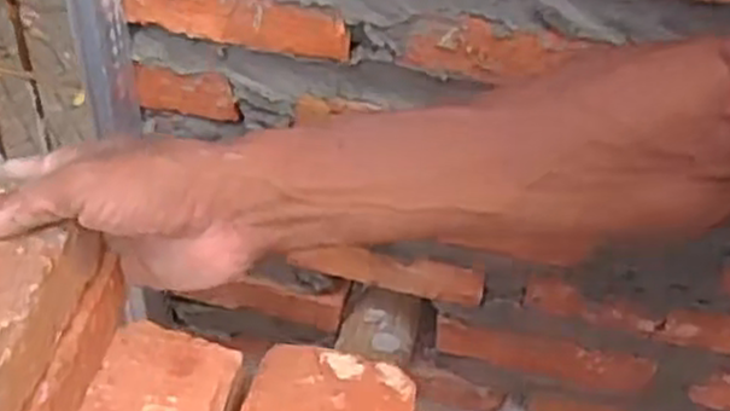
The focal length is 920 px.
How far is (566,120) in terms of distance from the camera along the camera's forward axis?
40.3 cm

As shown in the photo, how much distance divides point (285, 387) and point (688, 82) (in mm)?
243

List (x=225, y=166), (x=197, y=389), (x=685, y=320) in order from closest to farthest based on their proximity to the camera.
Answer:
(x=225, y=166)
(x=197, y=389)
(x=685, y=320)

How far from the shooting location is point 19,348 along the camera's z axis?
381 mm

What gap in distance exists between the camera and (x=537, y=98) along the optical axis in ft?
1.336

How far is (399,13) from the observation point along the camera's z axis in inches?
20.12

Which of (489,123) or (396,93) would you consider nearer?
(489,123)

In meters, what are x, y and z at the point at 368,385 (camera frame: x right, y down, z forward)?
(0.001, 0.090, 0.483)

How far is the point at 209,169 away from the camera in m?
0.398

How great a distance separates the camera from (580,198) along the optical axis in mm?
409

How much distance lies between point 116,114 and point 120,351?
0.177 m

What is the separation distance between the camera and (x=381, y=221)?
417 millimetres

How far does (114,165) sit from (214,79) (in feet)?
0.641

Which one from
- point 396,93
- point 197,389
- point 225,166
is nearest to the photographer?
point 225,166

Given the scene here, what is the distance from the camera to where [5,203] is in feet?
1.306

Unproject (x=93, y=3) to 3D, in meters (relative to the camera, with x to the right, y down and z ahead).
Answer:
(-0.157, -0.117, 0.512)

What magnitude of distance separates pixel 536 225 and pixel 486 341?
0.294 m

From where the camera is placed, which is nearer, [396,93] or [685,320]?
[396,93]

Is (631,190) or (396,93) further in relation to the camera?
(396,93)

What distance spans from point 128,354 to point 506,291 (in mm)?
282

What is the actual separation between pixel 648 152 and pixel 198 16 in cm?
27.9

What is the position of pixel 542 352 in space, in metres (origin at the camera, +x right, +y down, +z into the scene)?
(0.127, 0.104, 0.690)

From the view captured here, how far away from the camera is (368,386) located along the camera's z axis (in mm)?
482
